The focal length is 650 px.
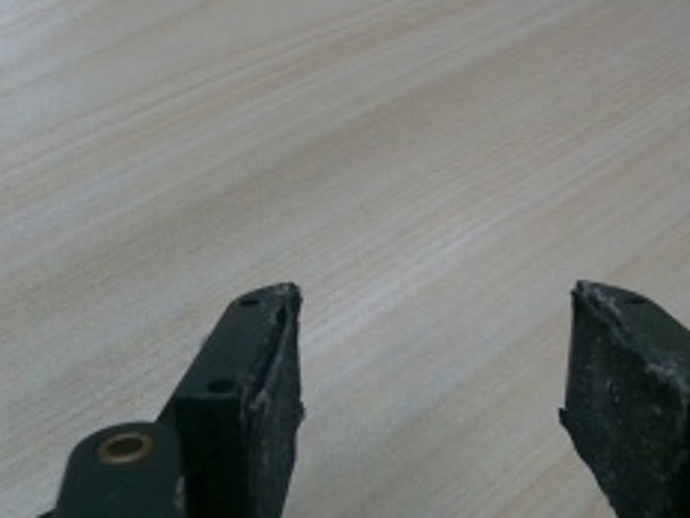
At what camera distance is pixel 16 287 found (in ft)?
0.501

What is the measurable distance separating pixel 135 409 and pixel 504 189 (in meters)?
0.114

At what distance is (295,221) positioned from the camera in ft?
0.561

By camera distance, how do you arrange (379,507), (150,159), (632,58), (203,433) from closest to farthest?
(203,433) < (379,507) < (150,159) < (632,58)

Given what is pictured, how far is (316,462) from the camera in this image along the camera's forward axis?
13.9 cm

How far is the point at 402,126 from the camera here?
193mm

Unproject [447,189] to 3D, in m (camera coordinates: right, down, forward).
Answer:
(0.029, -0.020, 0.182)

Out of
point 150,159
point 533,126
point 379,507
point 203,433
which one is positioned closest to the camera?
point 203,433

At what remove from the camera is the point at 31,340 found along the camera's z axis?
14.7 cm

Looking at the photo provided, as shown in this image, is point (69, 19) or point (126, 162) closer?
point (126, 162)

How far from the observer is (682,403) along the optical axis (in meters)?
0.068

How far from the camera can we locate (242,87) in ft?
0.634

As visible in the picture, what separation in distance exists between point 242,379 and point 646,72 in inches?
7.95

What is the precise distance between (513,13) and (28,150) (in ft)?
0.533

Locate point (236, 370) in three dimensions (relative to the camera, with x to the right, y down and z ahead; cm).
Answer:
(-1.3, 1.3, 7.7)

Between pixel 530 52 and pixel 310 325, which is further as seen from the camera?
pixel 530 52

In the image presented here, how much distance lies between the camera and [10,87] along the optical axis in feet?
0.603

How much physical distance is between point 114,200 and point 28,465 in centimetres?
6.7

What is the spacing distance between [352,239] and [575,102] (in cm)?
9.4

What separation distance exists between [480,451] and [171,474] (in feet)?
0.316

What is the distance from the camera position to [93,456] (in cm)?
6.8

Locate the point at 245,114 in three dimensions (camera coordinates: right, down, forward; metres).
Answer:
(-0.028, -0.041, 0.188)
